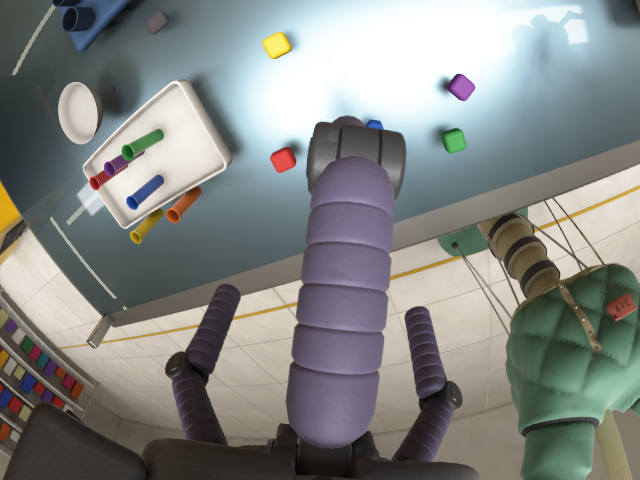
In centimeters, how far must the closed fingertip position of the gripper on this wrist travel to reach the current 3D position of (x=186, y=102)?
27.7

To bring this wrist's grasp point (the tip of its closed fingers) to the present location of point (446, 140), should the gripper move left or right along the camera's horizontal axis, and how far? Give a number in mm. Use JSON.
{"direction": "right", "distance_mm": 130}

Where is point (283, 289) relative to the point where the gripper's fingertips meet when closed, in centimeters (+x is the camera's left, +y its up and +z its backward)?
(21.3, -27.4, -150.6)

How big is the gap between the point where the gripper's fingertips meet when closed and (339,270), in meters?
0.092

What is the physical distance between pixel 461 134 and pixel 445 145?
2.2 cm

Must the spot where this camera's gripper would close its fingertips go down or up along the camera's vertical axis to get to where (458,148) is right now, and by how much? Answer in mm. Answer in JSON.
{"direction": "up", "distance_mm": 108}

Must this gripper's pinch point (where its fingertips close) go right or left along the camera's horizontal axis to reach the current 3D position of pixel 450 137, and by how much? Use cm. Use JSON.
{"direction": "right", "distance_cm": 13.3}

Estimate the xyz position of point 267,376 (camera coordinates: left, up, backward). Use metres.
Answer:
(0.453, -1.178, -2.290)

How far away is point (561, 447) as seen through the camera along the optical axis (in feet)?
0.891

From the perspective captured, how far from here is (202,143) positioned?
0.313 metres

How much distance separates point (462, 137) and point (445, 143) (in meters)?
0.020

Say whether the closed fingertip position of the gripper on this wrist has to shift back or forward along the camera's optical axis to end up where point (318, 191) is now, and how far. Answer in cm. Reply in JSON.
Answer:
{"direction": "back", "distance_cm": 8.6}

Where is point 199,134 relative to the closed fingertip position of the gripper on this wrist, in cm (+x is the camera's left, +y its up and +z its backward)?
(14.7, 13.4, -17.6)

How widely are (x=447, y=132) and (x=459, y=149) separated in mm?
23

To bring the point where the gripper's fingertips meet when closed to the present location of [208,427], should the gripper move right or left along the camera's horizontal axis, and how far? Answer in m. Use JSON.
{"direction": "left", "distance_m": 0.041}

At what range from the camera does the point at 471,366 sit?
203.3 cm

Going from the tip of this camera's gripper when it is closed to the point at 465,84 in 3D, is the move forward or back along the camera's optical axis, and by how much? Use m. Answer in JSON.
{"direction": "forward", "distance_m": 0.107}

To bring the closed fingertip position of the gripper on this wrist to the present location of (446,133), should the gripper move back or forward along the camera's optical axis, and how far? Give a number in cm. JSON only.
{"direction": "forward", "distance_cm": 14.4}

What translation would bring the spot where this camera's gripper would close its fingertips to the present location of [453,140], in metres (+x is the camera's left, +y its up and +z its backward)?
(-0.137, 0.115, -0.143)

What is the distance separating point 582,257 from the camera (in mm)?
1330
